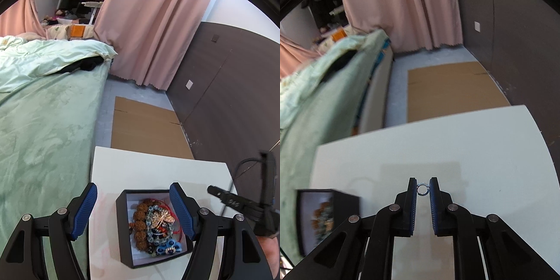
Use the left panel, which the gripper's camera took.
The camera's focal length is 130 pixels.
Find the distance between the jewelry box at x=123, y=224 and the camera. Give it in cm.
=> ~15.9cm
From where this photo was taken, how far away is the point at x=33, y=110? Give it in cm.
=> ~28.0cm
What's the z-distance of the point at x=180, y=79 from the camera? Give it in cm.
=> ~143.3cm
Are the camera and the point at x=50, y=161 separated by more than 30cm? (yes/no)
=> no
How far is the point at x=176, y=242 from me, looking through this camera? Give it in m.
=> ~0.150m
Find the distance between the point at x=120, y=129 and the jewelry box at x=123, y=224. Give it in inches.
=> ~34.4in
